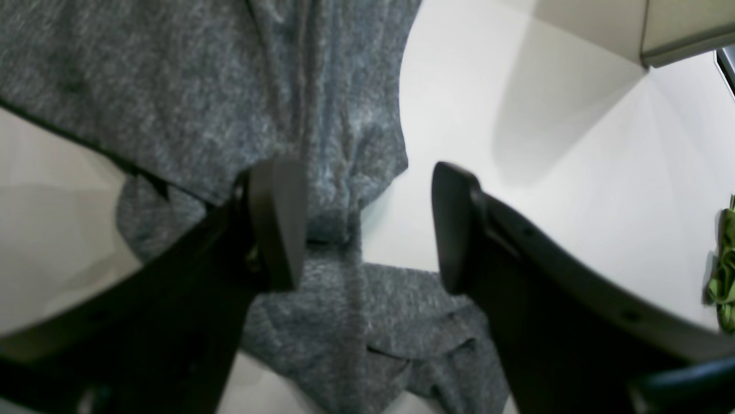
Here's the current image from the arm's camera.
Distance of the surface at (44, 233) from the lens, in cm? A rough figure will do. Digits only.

13

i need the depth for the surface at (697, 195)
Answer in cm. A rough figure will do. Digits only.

38

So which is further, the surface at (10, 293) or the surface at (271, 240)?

surface at (10, 293)

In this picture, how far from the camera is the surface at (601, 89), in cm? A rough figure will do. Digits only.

30

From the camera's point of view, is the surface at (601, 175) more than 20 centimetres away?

yep

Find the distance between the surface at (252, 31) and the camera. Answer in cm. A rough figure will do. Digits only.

17

